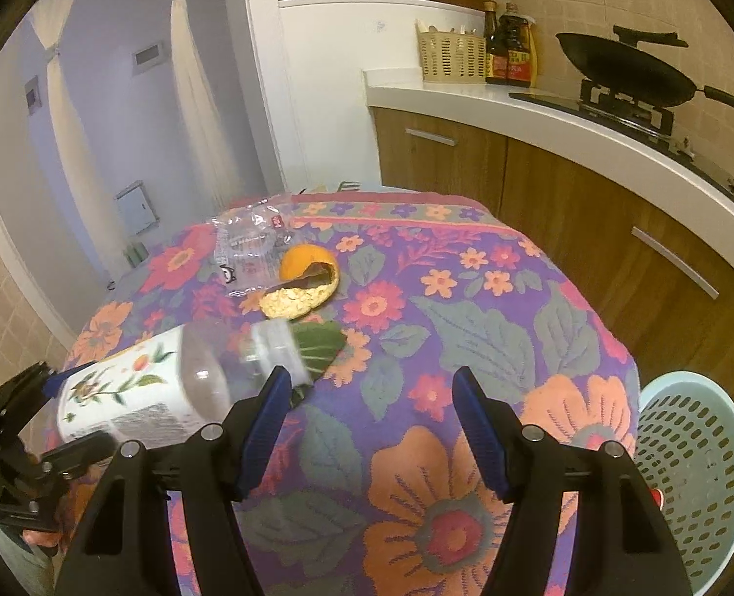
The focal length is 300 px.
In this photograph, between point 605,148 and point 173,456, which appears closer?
point 173,456

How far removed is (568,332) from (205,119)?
99.1 cm

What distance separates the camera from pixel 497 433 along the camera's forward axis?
74 mm

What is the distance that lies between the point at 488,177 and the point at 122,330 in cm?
56.9

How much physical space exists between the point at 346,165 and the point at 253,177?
0.40 meters

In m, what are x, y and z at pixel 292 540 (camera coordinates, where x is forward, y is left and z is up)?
(0.118, 0.040, -0.128)

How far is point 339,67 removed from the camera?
52.8 cm

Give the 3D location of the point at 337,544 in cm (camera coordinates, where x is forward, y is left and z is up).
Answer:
(11.5, 1.6, -12.6)

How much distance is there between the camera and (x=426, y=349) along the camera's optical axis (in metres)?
0.20

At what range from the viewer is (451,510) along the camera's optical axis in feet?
0.40

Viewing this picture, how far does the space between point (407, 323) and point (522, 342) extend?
8.3 cm

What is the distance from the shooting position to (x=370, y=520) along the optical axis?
0.407 feet

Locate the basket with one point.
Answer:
(693, 471)

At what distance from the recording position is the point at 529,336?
0.19m

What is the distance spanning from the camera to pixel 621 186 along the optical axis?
0.24m

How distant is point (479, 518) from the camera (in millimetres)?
115

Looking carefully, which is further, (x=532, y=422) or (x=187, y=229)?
(x=187, y=229)

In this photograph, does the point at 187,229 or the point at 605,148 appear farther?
the point at 187,229
